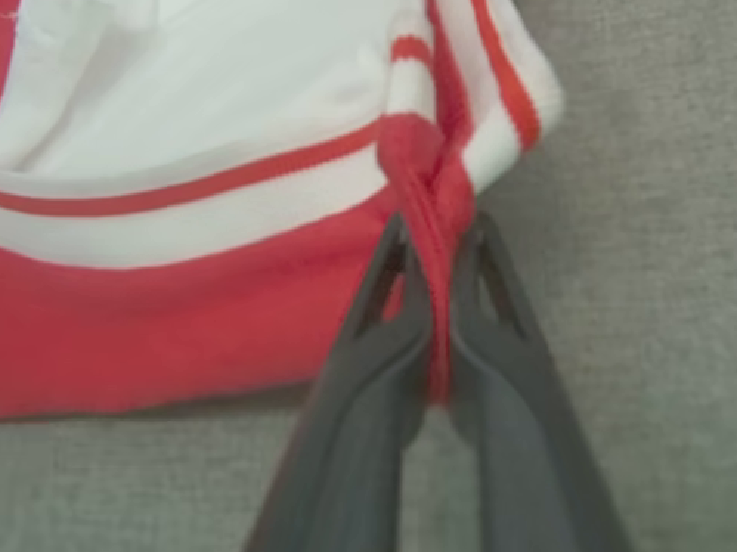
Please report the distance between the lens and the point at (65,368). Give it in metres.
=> 0.16
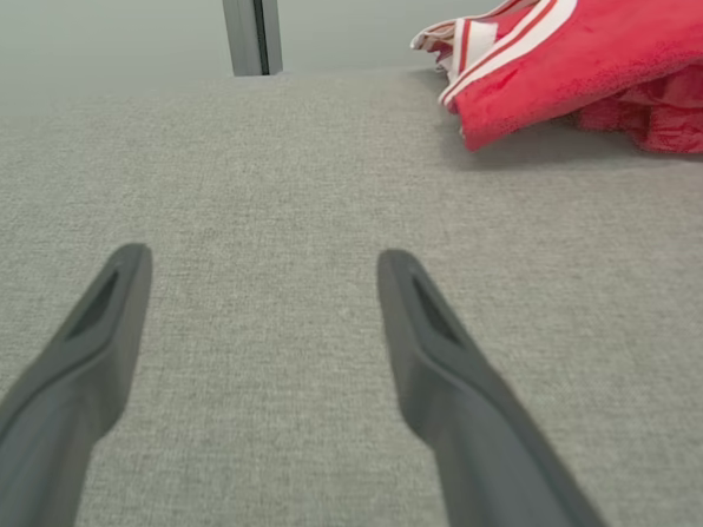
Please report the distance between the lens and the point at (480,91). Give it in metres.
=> 0.27
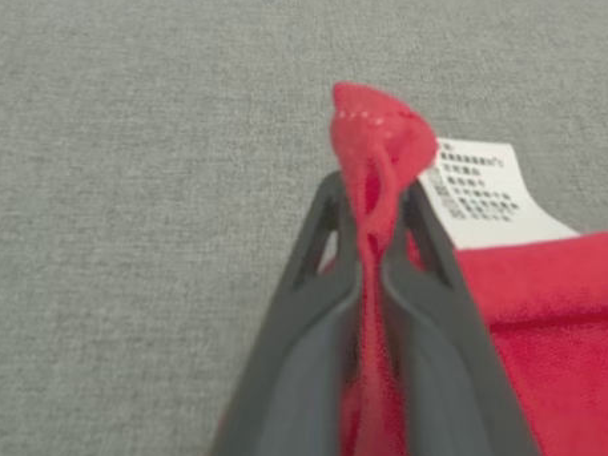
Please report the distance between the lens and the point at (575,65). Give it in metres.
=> 0.24
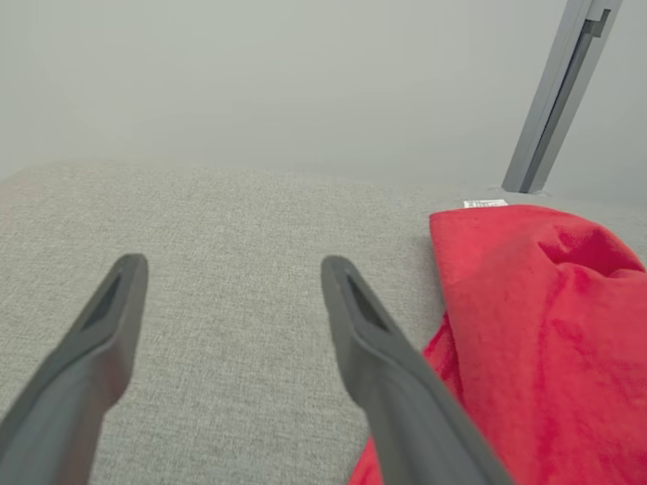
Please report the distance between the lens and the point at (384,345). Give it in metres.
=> 0.08
